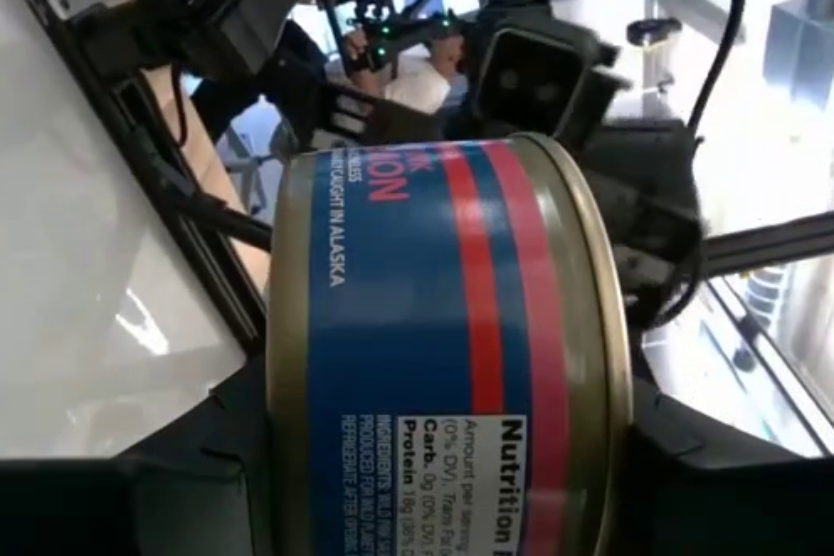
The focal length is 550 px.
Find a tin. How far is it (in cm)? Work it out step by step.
Pixel: (449, 355)
Opposite edges: (269, 345), (626, 345)
Apparent size = 626 - 269 = 357 px
Real size ≈ 4.5 cm
Distance from the camera = focal length × real size / apparent size = 550 × 4.5 / 357 = 6.9 cm
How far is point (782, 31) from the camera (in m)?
2.634
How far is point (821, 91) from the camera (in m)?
2.520
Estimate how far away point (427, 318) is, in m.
0.068
